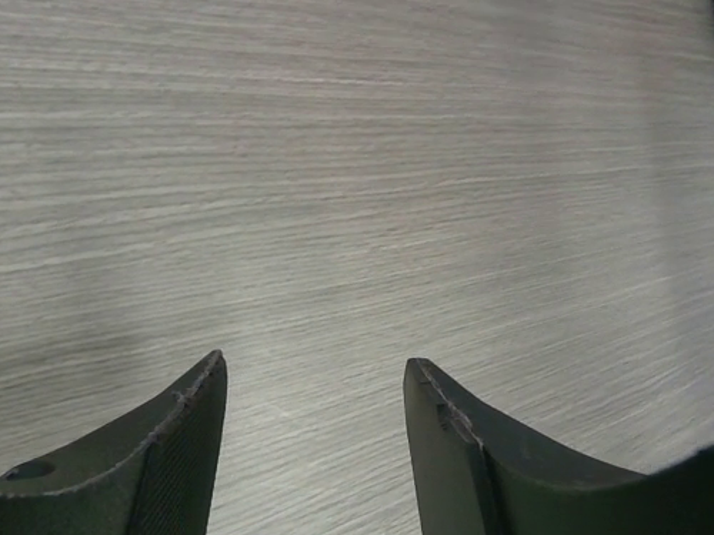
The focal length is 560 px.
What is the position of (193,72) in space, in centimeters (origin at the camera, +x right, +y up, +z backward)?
(-6.6, 7.9, -22.7)

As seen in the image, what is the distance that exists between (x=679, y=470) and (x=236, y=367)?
7.81 inches

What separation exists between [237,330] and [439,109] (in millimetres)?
164

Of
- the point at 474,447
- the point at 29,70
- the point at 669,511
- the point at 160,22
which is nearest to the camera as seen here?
the point at 669,511

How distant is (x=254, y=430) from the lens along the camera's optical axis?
0.226 meters

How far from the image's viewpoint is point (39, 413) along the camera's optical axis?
182 millimetres

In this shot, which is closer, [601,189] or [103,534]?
[103,534]

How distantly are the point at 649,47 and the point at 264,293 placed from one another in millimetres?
376

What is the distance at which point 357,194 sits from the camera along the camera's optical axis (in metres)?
0.269

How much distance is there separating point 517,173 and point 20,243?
26.4 centimetres

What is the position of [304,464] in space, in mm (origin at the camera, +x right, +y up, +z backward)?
(-23, -86, -238)

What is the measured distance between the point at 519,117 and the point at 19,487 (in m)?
0.334

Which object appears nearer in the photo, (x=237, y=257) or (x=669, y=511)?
(x=669, y=511)

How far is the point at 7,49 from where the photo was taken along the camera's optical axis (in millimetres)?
189

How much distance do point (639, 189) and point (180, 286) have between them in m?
0.344

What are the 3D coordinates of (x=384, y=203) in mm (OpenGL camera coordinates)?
(13, 31, -278)

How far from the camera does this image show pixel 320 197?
10.09 inches

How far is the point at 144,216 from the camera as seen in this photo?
210mm

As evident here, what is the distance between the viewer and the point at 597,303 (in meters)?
0.373

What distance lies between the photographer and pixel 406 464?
0.270 metres

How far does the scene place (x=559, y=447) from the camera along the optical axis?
87mm

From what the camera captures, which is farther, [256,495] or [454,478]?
[256,495]

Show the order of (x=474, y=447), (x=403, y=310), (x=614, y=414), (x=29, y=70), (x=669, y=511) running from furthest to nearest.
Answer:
(x=614, y=414)
(x=403, y=310)
(x=29, y=70)
(x=474, y=447)
(x=669, y=511)
